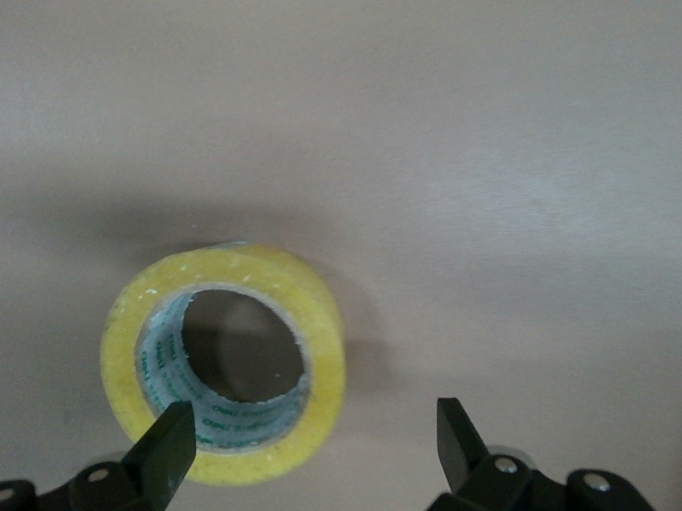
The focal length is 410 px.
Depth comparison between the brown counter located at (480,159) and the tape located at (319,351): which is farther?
The brown counter.
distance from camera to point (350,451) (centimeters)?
23.2 cm.
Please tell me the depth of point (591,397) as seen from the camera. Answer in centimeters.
22.9 cm.
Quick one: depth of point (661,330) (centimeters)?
22.5 cm.
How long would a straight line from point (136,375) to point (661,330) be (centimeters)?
27.3 cm.
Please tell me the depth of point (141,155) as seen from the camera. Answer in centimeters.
21.6 cm.
